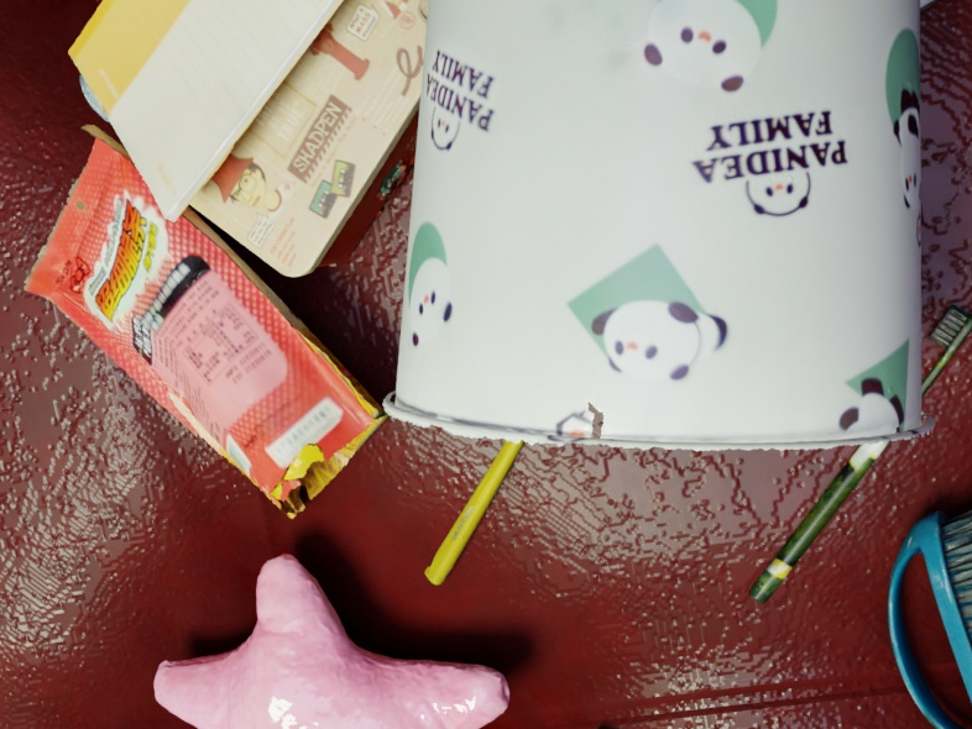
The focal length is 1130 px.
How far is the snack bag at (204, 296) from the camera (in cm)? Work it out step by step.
Edges: (65, 204), (355, 455)
Physical size ≈ 20.5 cm
Size in the image = √((355 - 65)² + (455 - 204)²) = 384 px
Distance from the camera = focal length × physical size / size in the image = 1130 × 20.5 / 384 = 60.3 cm
